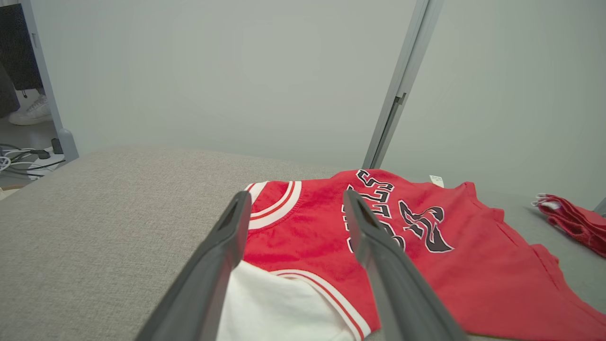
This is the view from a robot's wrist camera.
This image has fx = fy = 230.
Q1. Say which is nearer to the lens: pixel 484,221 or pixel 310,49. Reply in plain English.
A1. Pixel 484,221 is in front.

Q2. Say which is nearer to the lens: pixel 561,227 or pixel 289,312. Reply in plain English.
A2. Pixel 289,312 is in front.

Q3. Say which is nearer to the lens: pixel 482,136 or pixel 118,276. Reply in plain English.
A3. Pixel 118,276 is in front.

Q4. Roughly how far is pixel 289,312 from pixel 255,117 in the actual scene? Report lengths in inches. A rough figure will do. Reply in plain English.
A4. It comes to 24 inches.

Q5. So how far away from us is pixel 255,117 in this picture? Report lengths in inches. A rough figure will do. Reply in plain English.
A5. Roughly 28 inches from the viewpoint.

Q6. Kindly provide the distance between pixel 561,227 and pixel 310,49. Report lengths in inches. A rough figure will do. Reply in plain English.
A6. They're about 26 inches apart.

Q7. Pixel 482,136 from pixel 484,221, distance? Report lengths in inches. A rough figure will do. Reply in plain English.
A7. roughly 22 inches

